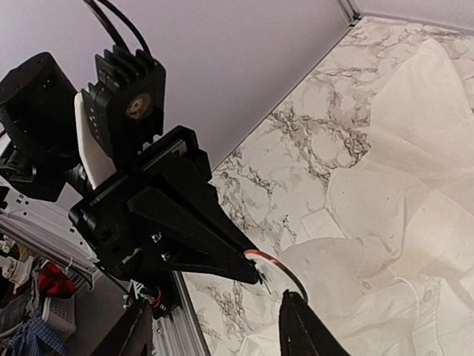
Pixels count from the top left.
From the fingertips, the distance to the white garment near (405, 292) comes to 22 centimetres.
